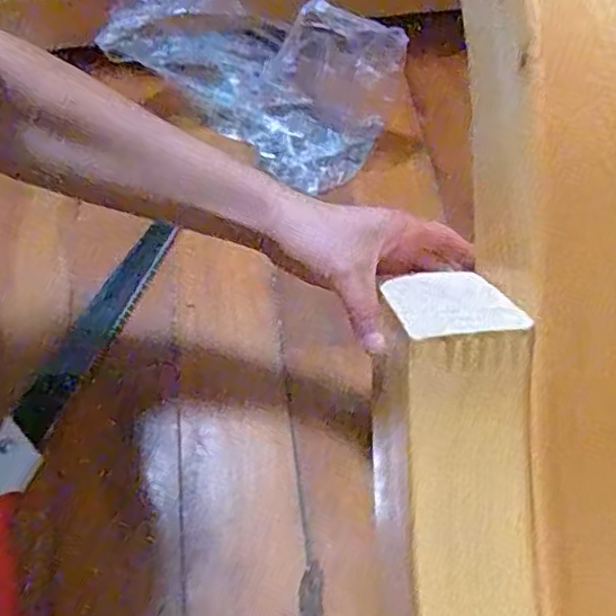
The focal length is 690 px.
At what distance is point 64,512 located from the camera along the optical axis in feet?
1.696

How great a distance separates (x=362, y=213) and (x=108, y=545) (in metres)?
0.303

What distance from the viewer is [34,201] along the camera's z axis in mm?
709

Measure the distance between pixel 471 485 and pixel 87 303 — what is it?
387 millimetres

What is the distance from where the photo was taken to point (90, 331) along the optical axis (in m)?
0.607

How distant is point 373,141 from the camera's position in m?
0.701

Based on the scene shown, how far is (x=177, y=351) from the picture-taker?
0.606 m

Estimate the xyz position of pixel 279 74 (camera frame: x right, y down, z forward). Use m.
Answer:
(-0.029, -0.244, 0.713)

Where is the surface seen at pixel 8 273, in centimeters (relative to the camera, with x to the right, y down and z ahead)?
(-26.8, -3.2, 62.7)

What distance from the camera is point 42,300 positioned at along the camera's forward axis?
0.619 metres

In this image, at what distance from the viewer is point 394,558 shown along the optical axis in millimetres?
510

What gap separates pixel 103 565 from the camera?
504 mm

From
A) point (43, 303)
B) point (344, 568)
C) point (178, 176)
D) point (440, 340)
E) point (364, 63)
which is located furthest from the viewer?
point (364, 63)

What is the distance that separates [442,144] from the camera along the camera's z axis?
0.743 m

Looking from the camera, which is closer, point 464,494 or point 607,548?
point 464,494

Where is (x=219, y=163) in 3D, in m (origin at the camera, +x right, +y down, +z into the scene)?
(-0.055, -0.089, 0.424)

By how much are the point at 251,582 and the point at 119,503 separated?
11.4cm

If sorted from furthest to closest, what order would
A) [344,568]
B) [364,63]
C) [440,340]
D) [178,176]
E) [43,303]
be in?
[364,63], [43,303], [344,568], [178,176], [440,340]

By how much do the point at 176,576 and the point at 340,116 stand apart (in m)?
0.457

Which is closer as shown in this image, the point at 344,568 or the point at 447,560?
the point at 447,560

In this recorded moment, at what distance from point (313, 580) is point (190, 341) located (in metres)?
0.223

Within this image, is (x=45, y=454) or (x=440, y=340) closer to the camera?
(x=440, y=340)

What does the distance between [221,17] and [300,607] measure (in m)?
0.552
